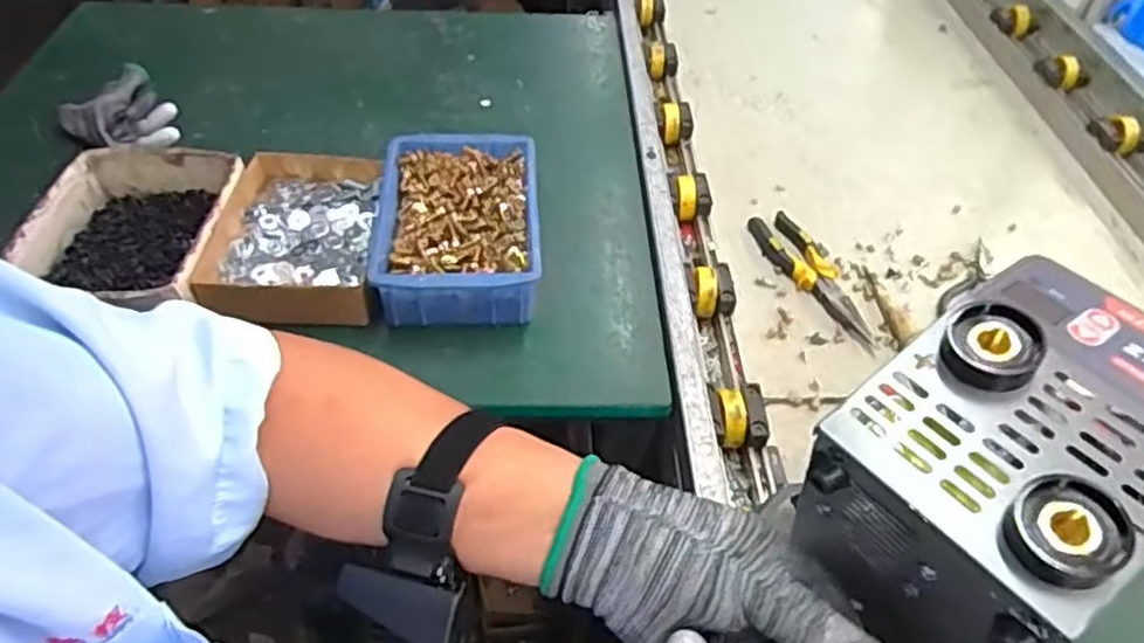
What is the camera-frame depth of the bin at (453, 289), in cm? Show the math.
Edges: (453, 133), (453, 325)
Real size across the line of sight ≈ 16.8 cm
Apparent size = 325 - 133 = 192 px
Focal length ≈ 760 px
Depth = focal length × real size / apparent size = 760 × 16.8 / 192 = 66.5 cm
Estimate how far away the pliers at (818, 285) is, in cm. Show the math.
Edges: (747, 223), (874, 341)
Real size across the line of sight ≈ 17.8 cm
Apparent size = √((874 - 747)² + (341 - 223)²) = 173 px
Depth = focal length × real size / apparent size = 760 × 17.8 / 173 = 78.2 cm
